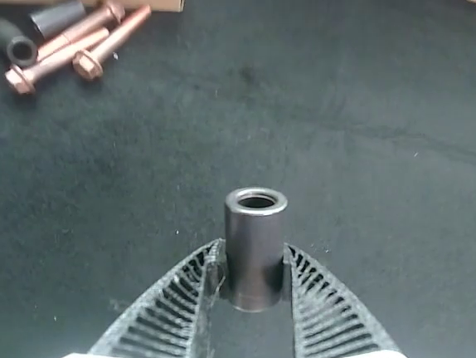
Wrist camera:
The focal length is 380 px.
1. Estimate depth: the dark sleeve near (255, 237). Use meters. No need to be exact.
0.12 meters
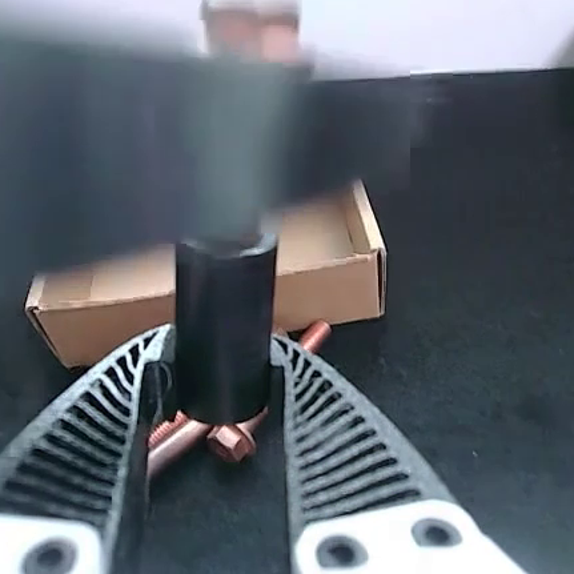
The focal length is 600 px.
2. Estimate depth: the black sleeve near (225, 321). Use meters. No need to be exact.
0.12 meters
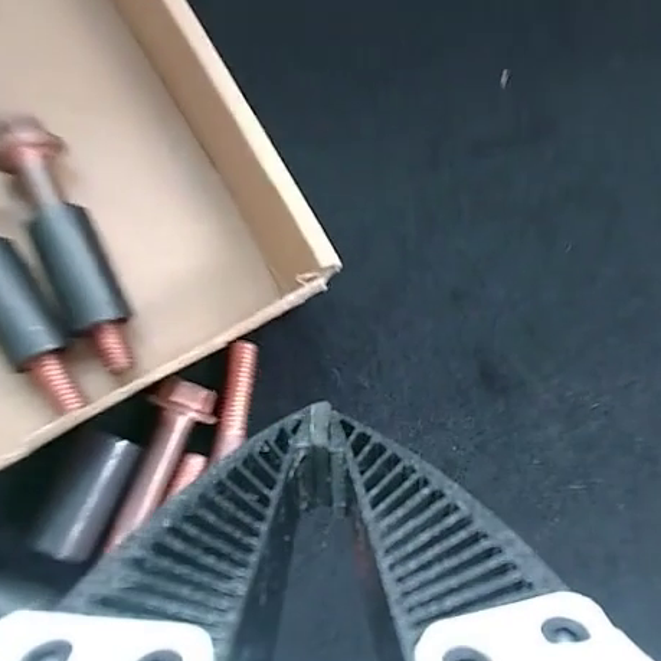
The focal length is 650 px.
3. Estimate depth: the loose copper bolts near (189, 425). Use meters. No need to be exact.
0.17 meters
